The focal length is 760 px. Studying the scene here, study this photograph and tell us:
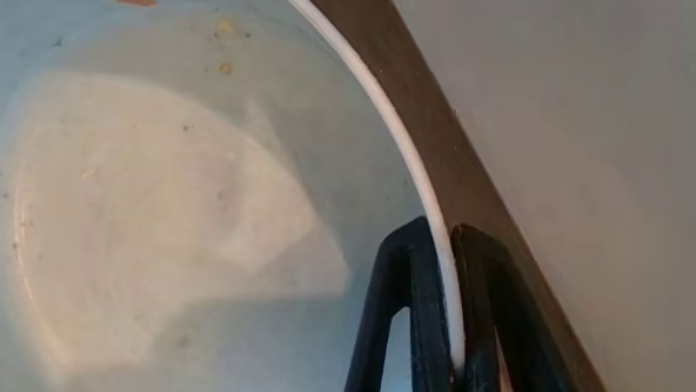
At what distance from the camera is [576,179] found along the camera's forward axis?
0.368 metres

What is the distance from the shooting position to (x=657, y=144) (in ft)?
0.923

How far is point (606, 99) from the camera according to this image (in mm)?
303

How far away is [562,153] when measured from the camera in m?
0.370

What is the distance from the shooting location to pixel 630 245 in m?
0.348

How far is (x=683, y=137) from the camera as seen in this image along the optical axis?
0.262 m

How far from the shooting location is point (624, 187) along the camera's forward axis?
0.324 meters
